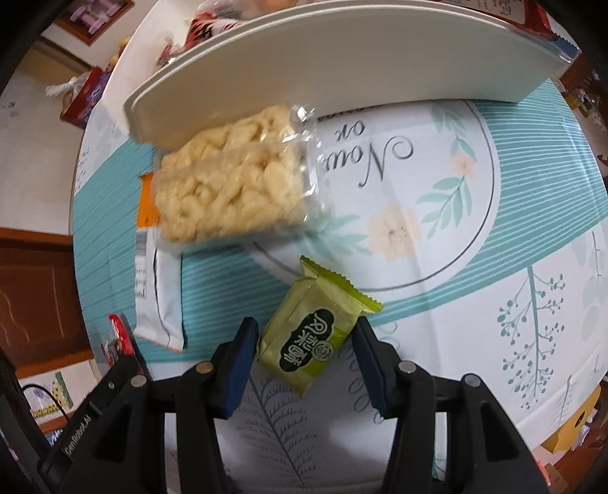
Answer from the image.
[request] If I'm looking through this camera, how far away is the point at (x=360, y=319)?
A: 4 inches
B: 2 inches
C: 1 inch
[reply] A
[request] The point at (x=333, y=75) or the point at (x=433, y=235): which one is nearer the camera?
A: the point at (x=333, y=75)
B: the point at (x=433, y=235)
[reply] A
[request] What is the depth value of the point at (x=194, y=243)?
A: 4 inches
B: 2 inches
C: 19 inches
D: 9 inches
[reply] A
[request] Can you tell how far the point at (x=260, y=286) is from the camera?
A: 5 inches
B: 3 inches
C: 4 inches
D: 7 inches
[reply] A
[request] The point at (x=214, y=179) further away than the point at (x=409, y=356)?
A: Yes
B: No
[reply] B
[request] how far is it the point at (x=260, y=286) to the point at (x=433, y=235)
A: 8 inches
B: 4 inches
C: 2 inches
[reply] B
